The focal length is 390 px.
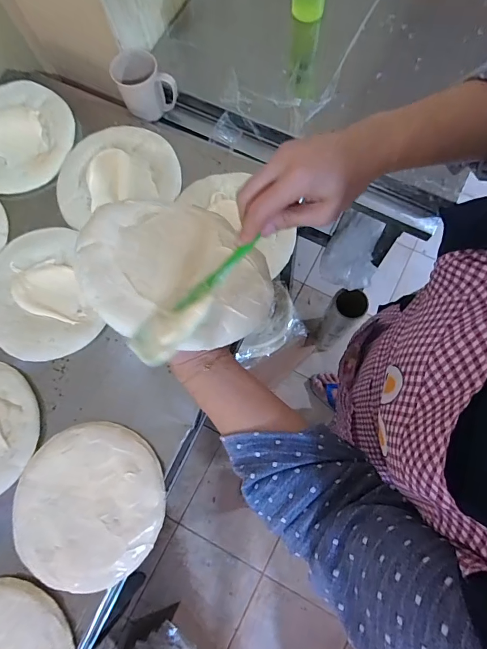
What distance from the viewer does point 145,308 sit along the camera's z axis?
0.345 meters

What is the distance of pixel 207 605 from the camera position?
3.931ft

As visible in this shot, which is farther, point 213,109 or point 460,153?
point 213,109

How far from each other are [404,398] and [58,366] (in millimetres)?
520

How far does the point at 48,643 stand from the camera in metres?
0.475

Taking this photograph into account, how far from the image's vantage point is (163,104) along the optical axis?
2.277 ft

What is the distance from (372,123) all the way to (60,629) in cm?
65.3

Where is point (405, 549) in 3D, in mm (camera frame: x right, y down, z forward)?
(96, 132, 222)

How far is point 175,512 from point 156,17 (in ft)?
4.222

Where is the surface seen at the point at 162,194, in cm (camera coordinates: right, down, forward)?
(-12.9, -21.0, 63.0)

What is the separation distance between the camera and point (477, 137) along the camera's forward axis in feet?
0.991

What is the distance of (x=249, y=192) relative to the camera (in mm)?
322

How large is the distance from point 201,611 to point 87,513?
94.0cm

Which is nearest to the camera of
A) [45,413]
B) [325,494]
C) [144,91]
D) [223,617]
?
[325,494]

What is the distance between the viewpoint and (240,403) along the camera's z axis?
34.9 centimetres

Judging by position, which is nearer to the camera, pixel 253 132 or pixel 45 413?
pixel 45 413

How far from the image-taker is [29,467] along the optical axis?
0.543 meters

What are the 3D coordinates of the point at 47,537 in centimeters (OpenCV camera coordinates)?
(-25.2, 27.5, 50.7)

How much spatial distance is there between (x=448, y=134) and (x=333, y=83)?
1.501 feet

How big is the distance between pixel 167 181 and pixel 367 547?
0.578 m

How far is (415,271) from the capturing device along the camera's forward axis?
1.254m

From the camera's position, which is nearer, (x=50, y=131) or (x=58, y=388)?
(x=58, y=388)

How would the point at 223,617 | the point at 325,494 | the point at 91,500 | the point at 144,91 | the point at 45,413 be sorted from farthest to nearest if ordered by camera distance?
the point at 223,617
the point at 144,91
the point at 45,413
the point at 91,500
the point at 325,494
